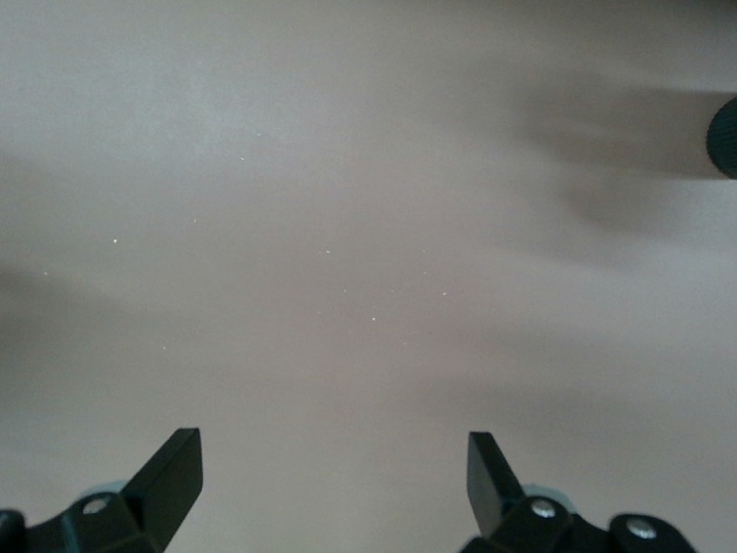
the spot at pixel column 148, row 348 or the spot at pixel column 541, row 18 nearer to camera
The spot at pixel column 541, row 18.
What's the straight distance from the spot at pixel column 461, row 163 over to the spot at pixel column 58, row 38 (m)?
0.496 meters.
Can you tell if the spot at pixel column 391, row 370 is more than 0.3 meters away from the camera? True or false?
True.
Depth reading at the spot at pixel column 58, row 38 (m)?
0.529 meters.
